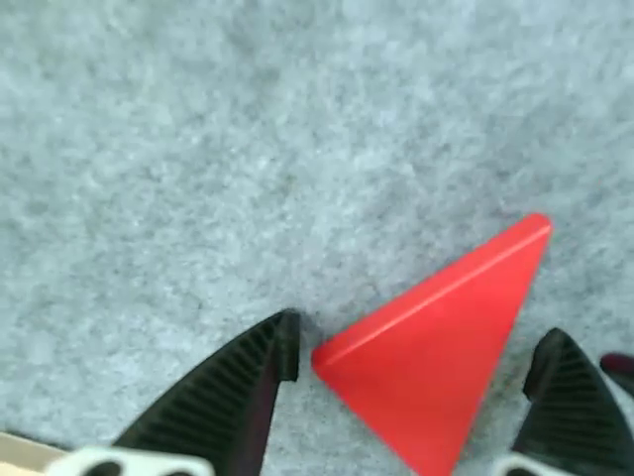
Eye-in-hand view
I'm wondering how far the red triangle @ (436,368) is from the spot at pixel (40,32). Report lengths in cm. Tell me briefly. -> 11.7 cm
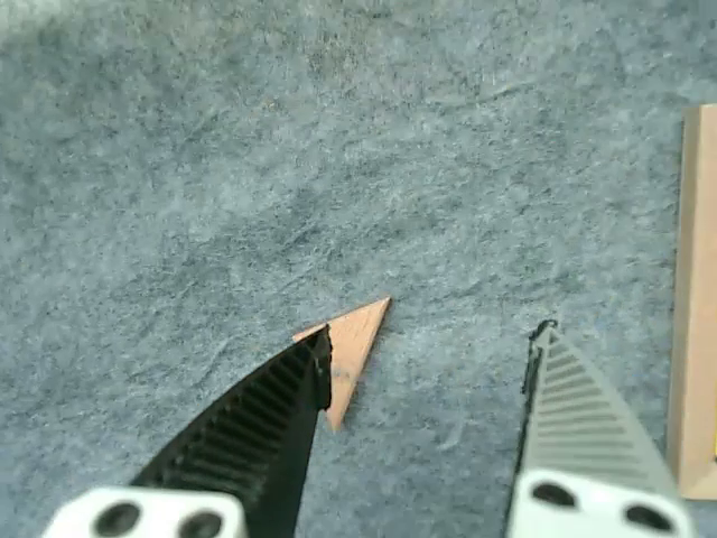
I'm wondering how far the plain wooden triangle @ (350,340) is from the spot at pixel (663,418). Report lengths in cm. Tell me briefly. -> 10.3 cm
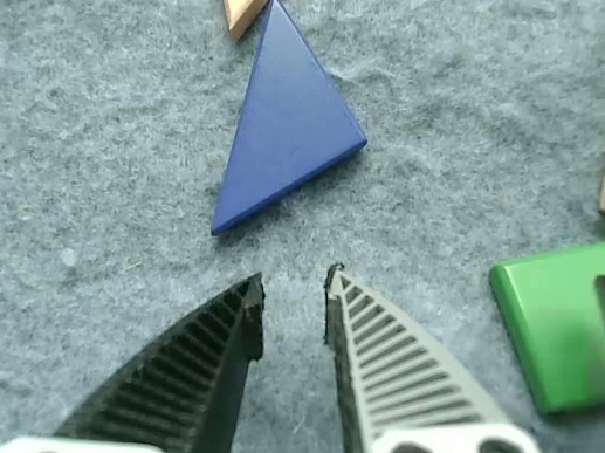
I'm wondering how far the spot at pixel (565,159) is from the dark blue triangle @ (286,131). Report lengths in cm. Tell me briefly. -> 7.4 cm
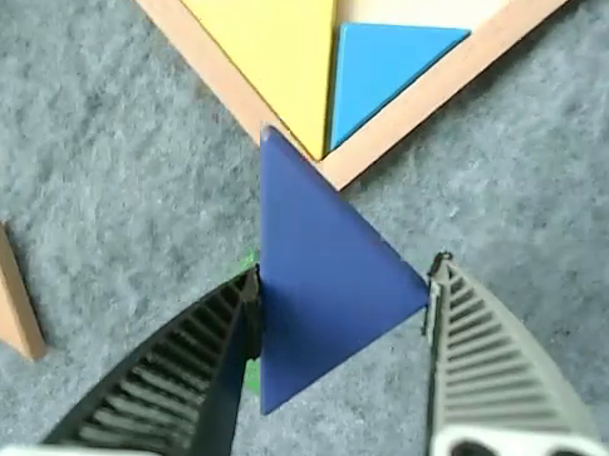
I'm wondering how far the tray @ (501,19) is from the tan triangle @ (0,290). Report lengths in cm. Tell me briefly. -> 17.5 cm
